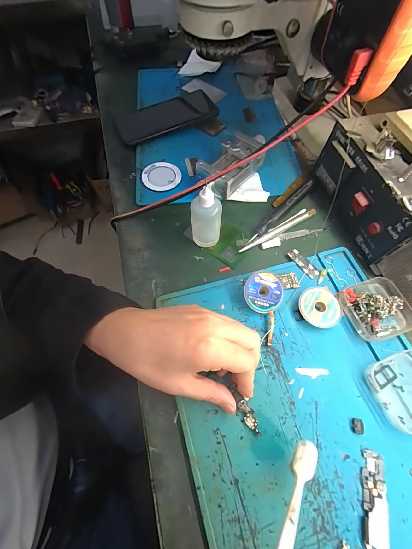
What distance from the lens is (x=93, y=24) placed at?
2.031 feet

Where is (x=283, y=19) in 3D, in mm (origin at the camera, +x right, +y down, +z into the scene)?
(86, -281, 266)

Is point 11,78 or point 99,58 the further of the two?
point 11,78

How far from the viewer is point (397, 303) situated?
0.849 feet

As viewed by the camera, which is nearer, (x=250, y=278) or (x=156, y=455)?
(x=156, y=455)

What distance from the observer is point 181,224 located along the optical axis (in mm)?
329

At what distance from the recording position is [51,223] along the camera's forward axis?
3.924ft

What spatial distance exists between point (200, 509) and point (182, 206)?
32.2 cm

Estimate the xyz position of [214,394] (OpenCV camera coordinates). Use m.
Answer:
(0.008, 0.107, 0.215)

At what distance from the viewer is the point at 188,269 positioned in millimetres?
299

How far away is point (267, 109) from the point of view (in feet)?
1.40

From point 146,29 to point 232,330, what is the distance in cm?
69.6

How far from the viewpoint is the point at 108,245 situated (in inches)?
49.27

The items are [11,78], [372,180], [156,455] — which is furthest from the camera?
[11,78]

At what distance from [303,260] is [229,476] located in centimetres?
23.5

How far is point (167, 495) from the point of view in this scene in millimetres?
201

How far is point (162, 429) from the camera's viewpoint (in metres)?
0.22

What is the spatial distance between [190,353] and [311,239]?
8.91 inches

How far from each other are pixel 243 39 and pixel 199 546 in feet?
1.64

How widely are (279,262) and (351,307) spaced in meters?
0.09

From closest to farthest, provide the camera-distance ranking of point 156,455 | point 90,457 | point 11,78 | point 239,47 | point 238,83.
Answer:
point 156,455, point 239,47, point 90,457, point 238,83, point 11,78

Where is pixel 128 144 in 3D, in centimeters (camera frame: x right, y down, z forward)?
(-12.3, -20.7, 38.6)

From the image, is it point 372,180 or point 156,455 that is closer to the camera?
point 156,455
